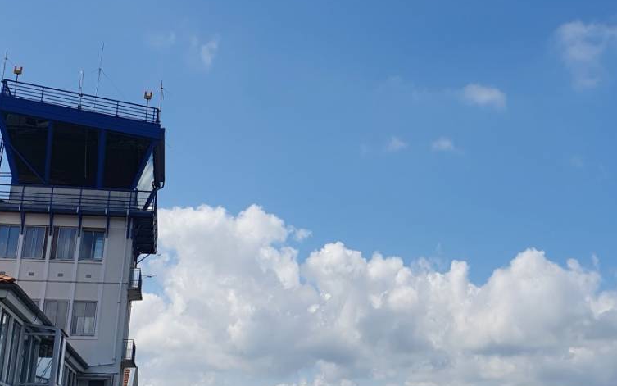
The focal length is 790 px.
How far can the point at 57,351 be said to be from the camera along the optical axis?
2536cm

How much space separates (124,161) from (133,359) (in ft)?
39.8

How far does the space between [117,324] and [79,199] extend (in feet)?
24.7

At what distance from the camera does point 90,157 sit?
165 ft

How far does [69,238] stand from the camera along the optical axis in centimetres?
4613

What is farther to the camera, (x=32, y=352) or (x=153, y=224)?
(x=153, y=224)

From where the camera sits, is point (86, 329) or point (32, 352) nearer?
point (32, 352)

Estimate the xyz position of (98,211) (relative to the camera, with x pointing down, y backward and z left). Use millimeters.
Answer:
(1033, -45860, 11652)

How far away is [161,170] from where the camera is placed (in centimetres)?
5124

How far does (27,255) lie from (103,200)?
4968 millimetres

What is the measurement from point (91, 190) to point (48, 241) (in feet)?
11.9

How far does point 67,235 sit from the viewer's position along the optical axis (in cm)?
4624

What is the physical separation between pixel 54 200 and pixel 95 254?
3832 mm

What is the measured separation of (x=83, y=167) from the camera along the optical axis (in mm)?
50572

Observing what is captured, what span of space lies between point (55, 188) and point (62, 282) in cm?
546

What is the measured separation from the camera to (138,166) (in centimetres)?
5033

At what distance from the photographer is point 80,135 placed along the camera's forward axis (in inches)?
1925

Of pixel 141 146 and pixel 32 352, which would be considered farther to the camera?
pixel 141 146

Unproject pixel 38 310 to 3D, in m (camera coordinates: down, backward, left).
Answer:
(3.57, -25.21, 8.18)

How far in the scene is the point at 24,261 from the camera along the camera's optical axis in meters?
45.4

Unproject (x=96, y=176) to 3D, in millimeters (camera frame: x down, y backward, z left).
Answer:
(-1003, -48525, 12482)
